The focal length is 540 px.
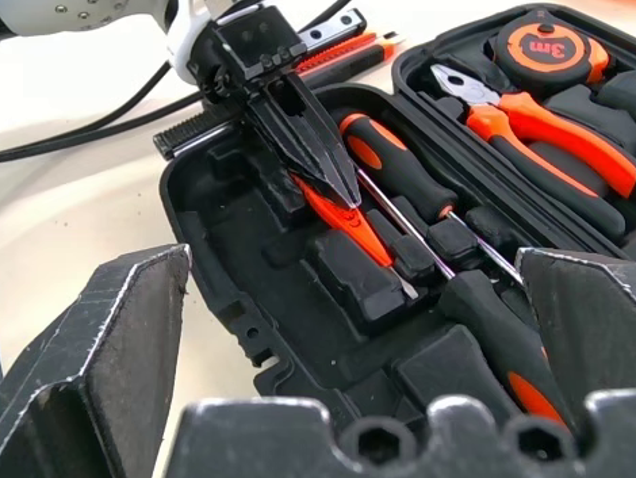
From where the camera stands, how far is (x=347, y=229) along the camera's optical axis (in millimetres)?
255

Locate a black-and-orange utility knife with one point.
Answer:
(347, 45)

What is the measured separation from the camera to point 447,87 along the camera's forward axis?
31.2cm

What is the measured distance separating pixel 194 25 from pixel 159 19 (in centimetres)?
5.3

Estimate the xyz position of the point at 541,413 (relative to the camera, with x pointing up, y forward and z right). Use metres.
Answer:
(-0.064, 0.196, 0.082)

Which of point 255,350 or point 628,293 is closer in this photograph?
point 628,293

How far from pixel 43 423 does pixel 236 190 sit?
0.799ft

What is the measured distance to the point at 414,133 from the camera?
29.1cm

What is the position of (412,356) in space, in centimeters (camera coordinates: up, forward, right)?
(-4.6, 21.3, 3.8)

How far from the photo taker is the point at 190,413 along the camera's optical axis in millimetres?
50

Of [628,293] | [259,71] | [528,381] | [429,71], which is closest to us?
[628,293]

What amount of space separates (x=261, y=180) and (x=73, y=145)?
14.7cm

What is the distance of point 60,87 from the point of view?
0.392 meters

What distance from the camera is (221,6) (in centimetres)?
24.7

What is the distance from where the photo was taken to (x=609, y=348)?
0.074 meters

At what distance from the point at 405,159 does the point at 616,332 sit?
0.213 metres

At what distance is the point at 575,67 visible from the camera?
0.310 m
